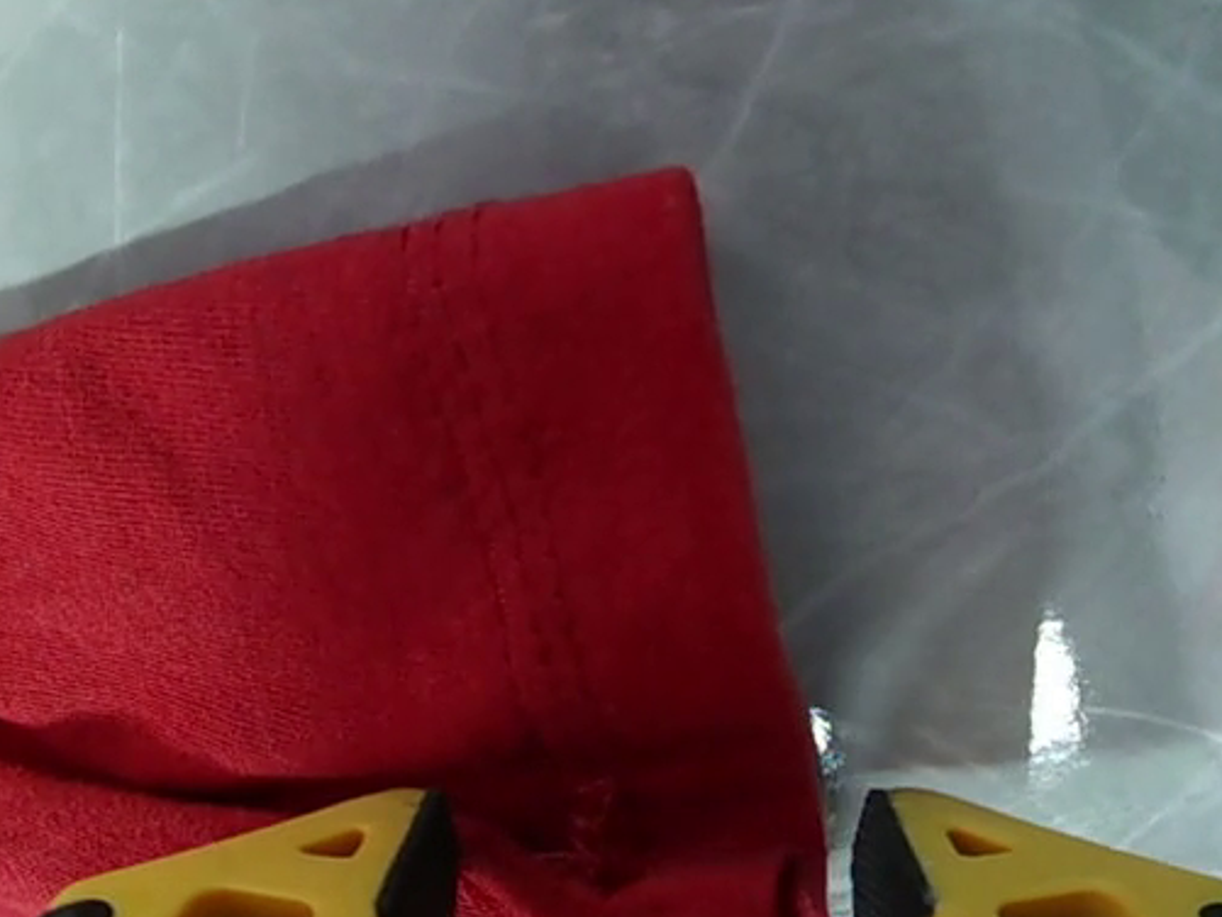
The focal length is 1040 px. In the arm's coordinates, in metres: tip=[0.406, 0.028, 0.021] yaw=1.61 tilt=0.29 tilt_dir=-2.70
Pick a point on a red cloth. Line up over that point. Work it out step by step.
Red cloth: pixel (218, 554)
Spot straight below the gripper: (681, 804)
Offset right in the image: about -0.045 m
Offset up in the image: about 0.026 m
Image right, in the arm's axes = (cos(yaw), sin(yaw)) = (cos(1.61), sin(1.61)) = (-0.039, 0.999)
Image up, in the arm's axes = (-sin(yaw), cos(yaw)) = (-0.999, -0.039)
Move = offset right * image right + offset up * image up = -0.045 * (-0.039, 0.999) + 0.026 * (-0.999, -0.039) = (-0.024, -0.046) m
Goal = tip + move = (0.406, 0.028) + (-0.024, -0.046) = (0.382, -0.018) m
Length of the move = sqrt((-0.024)^2 + (-0.046)^2) = 0.052 m
Lined up to begin with (within 0.02 m)? 0.052 >= 0.02, so no
